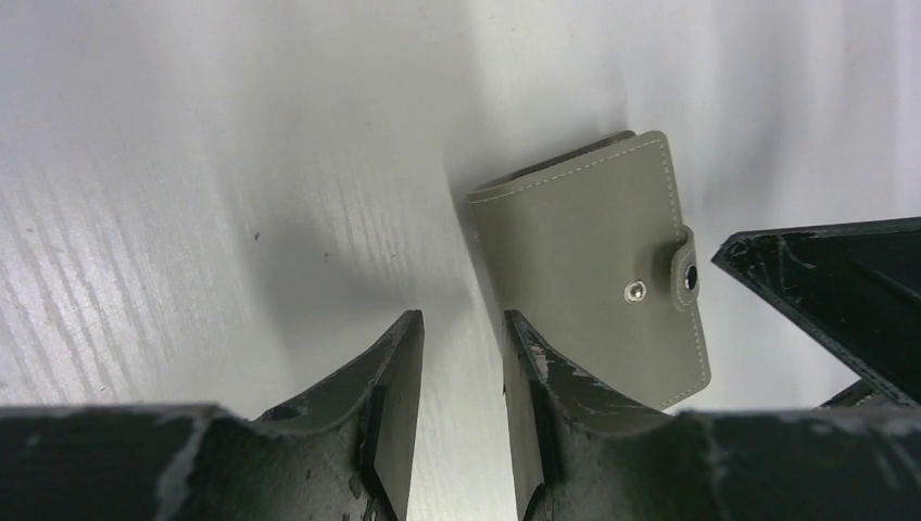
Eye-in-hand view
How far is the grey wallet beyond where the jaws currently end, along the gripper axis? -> 2.6 centimetres
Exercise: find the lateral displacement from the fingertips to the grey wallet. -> 4.1 centimetres right
